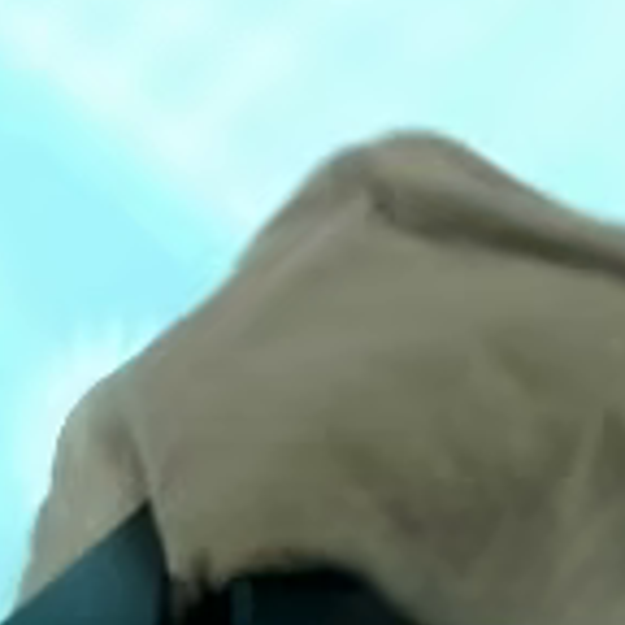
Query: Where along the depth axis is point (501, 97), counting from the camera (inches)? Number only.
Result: 21.2
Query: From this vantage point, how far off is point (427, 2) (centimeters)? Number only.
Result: 57.1
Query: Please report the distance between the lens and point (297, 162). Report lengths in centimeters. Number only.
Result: 56.7
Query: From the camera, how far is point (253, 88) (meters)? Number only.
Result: 0.601
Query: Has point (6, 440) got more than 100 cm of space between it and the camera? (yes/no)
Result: No
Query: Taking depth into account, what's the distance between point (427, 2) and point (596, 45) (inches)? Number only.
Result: 3.8
